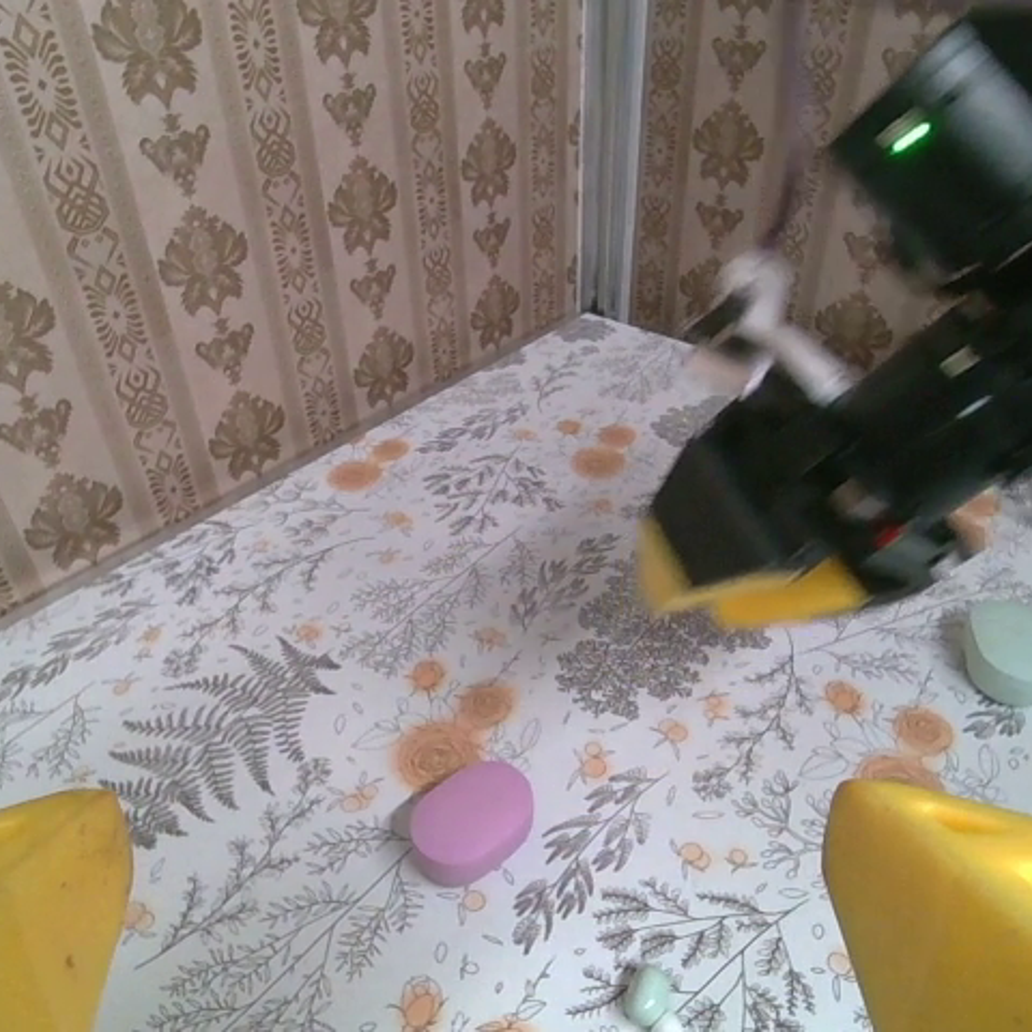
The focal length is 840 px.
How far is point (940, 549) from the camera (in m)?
0.302
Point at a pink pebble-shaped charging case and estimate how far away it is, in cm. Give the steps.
Location: (467, 826)
Edges: (416, 862), (527, 784)
Size in pixels = √((527 - 416)² + (862 - 784)²) = 136 px
Physical size ≈ 5.9 cm
Distance from the camera = focal length · physical size / size in pixels = 840 · 5.9 / 136 = 36.4 cm
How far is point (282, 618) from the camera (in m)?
0.511
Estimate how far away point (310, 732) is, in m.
0.441
